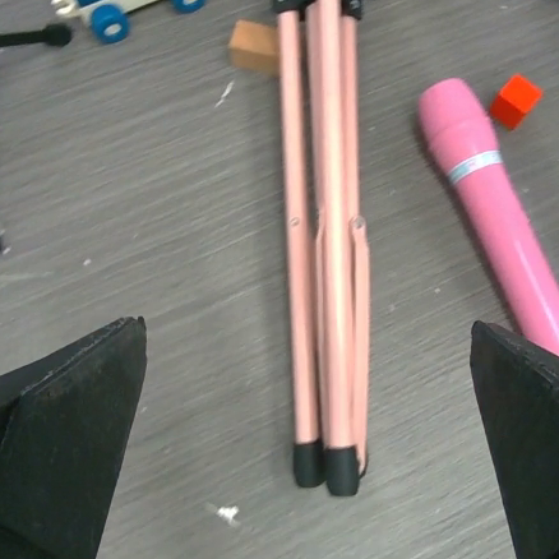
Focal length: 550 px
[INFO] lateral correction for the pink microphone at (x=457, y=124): right
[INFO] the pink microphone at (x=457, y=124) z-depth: 37.2 cm
